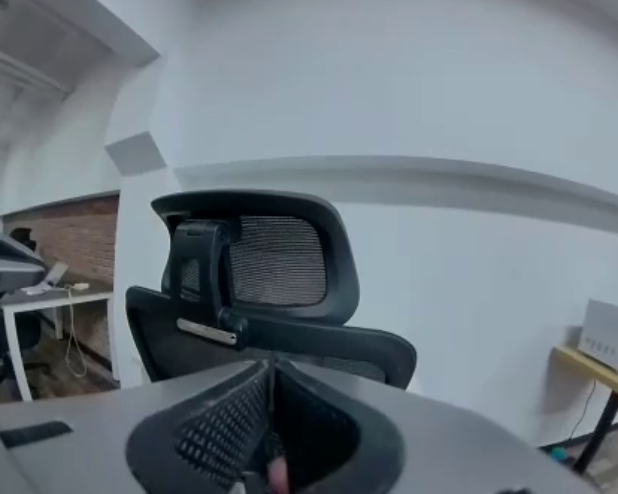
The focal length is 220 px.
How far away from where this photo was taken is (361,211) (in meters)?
1.046

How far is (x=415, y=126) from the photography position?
0.858 m

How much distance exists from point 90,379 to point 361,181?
2736mm

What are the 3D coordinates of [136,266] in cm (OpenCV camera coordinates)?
(-97.8, 10.9, 106.3)

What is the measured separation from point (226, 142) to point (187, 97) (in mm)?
467

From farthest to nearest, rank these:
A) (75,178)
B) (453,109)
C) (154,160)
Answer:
1. (75,178)
2. (154,160)
3. (453,109)

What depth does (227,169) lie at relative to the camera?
3.550 feet

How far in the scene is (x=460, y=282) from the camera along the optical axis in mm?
953

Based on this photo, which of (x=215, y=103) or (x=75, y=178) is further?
(x=75, y=178)

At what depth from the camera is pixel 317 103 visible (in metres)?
0.932

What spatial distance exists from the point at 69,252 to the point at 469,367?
3233mm

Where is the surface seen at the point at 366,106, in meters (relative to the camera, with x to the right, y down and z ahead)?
(0.261, -0.608, 0.895)

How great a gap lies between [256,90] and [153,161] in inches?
26.58

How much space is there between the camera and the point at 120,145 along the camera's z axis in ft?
3.072

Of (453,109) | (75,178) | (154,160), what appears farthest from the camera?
(75,178)

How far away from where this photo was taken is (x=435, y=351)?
3.154 ft

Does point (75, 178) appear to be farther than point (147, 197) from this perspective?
Yes

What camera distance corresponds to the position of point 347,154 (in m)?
0.908

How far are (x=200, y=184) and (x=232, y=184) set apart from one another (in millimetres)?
201

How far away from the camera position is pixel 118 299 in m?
1.084

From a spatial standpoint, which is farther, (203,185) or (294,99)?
(203,185)

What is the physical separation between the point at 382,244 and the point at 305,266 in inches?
31.73

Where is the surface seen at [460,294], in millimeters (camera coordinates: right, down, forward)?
(704, 214, 950)
